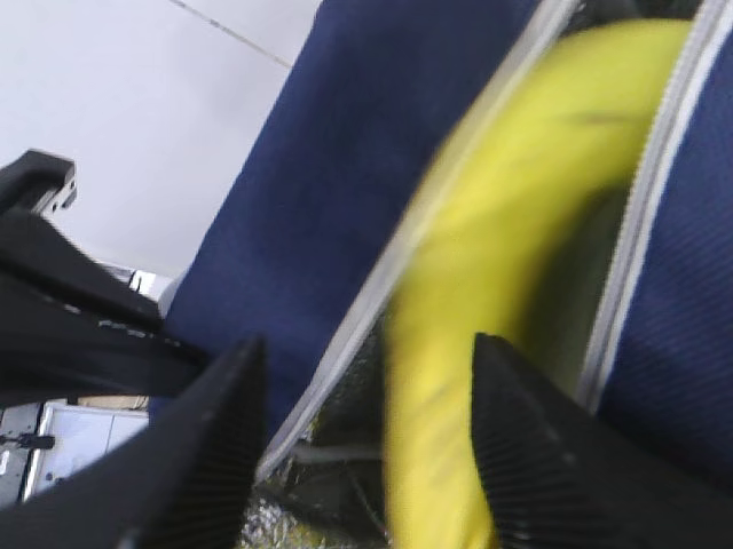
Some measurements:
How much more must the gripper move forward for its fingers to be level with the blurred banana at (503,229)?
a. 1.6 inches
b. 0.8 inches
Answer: b. 0.8 inches
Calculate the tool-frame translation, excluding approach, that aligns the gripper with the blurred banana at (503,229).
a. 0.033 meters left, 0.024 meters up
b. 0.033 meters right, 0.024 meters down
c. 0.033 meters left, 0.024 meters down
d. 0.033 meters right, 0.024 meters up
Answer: d. 0.033 meters right, 0.024 meters up
